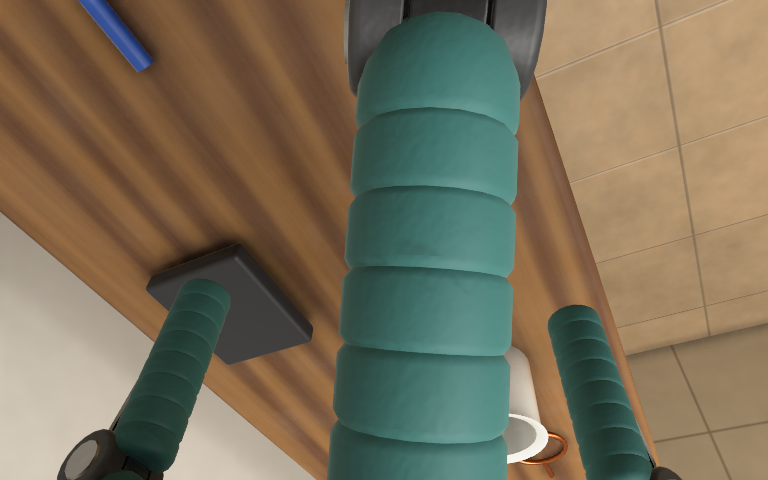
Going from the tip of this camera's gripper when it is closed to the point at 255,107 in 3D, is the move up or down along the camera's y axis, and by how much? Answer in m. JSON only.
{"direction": "up", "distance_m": 0.080}

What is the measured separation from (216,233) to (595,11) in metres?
0.954

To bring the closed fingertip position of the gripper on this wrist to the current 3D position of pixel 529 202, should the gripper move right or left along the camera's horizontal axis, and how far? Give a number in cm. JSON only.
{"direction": "right", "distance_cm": 10.0}

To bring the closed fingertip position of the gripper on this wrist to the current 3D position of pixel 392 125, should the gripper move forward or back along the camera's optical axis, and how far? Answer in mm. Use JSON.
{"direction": "back", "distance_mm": 90}

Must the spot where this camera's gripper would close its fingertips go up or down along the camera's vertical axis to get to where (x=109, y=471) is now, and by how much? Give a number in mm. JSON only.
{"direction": "down", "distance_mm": 50}

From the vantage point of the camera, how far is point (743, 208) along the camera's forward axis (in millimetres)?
1364

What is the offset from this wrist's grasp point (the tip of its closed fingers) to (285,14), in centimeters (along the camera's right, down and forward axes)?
(-5.9, -12.3, 17.8)

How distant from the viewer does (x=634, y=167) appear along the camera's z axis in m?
1.298

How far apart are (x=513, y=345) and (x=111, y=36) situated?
391mm

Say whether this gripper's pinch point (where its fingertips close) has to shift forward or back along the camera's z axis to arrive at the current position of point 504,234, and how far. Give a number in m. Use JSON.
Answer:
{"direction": "back", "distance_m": 0.090}

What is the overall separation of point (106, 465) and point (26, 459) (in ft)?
1.767

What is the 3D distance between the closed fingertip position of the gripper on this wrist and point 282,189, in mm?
272

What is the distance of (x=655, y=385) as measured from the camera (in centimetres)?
165.7

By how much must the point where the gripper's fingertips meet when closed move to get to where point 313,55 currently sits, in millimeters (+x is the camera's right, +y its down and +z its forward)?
(-45, -105, 193)

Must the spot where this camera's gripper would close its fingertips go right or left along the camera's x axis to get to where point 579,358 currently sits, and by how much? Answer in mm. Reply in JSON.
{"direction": "right", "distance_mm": 44}

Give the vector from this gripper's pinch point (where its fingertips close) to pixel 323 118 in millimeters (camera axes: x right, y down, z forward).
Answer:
(-42, -74, 220)

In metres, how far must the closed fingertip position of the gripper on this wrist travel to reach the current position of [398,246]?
0.092

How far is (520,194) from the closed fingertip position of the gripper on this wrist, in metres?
0.271

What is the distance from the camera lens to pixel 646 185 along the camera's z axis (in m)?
1.331

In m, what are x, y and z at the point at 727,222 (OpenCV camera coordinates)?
(0.879, -0.045, 1.395)
